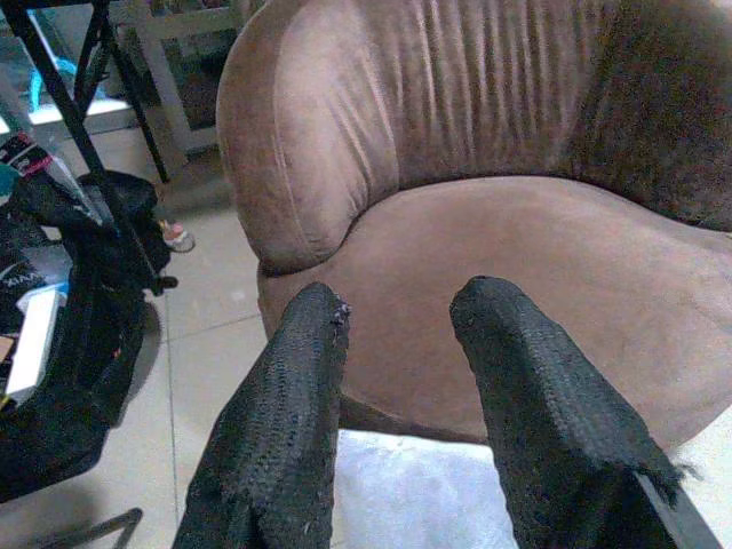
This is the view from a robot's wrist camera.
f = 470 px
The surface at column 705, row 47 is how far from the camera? Approx. 683 mm
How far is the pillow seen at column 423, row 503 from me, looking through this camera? Approx. 502 mm
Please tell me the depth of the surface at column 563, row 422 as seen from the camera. Approx. 61 mm
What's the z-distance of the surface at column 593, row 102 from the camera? Approx. 800 mm
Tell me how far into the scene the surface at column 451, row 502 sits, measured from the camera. Approx. 496 mm
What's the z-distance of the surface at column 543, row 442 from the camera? Approx. 64 mm
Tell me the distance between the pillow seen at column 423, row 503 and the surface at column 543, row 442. Approx. 492 mm
